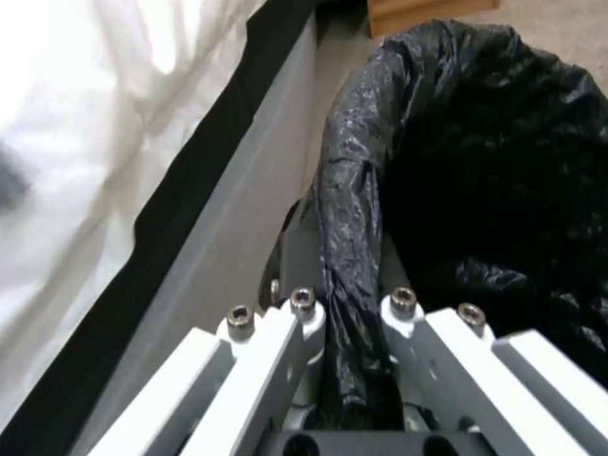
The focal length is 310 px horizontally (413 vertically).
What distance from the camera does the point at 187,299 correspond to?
0.42 meters

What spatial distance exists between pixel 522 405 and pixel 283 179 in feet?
1.99

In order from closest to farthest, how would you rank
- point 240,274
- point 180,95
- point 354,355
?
1. point 354,355
2. point 180,95
3. point 240,274

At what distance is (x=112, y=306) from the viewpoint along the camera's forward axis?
34.1cm

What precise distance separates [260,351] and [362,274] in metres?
0.04

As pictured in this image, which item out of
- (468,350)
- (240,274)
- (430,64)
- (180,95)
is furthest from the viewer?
(240,274)

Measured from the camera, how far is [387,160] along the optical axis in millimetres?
125

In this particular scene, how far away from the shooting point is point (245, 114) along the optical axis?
58.5cm

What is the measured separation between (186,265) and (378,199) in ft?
1.22

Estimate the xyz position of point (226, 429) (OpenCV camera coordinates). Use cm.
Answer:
(-1.5, 3.0, 6.2)

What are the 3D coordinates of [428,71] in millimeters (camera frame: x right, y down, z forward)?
(56, -52, 139)

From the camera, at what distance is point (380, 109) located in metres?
0.13

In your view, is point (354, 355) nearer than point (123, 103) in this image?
Yes

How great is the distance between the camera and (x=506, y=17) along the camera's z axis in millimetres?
921

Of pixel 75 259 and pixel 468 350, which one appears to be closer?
pixel 468 350

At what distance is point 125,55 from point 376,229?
28.7 centimetres

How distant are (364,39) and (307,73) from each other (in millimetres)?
392

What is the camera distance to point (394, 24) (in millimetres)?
1087

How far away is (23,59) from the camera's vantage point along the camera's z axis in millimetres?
212

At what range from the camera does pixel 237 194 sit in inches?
20.12

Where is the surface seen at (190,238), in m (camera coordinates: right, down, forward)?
(-0.164, 0.011, 0.454)

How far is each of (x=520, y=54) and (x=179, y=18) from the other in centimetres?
32.5

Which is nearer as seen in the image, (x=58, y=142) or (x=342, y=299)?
(x=342, y=299)
